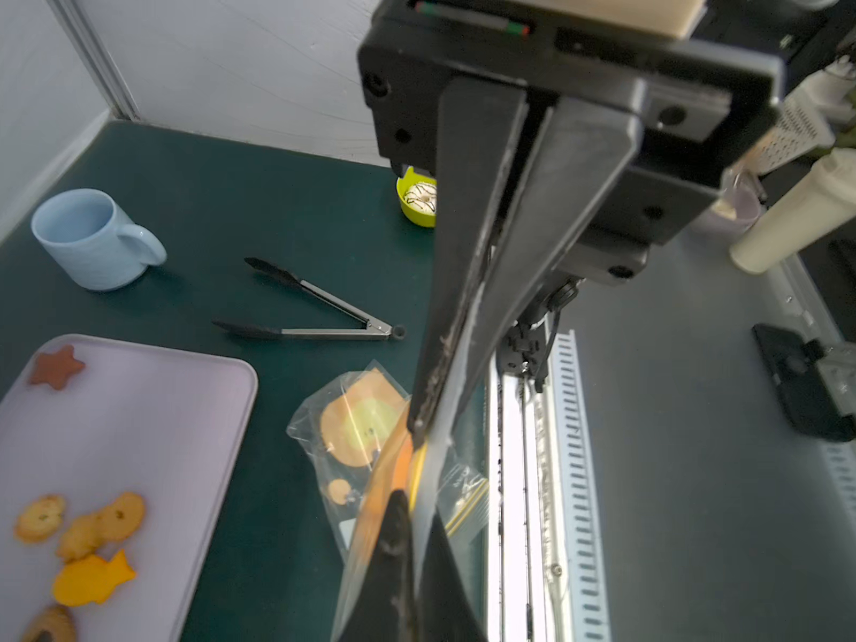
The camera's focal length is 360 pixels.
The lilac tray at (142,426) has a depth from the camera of 0.41m.
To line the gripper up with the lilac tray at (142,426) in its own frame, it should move 0.31m to the left and 0.21m down.
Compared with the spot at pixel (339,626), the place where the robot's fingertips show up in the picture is higher.
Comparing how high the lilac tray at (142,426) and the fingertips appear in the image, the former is higher.
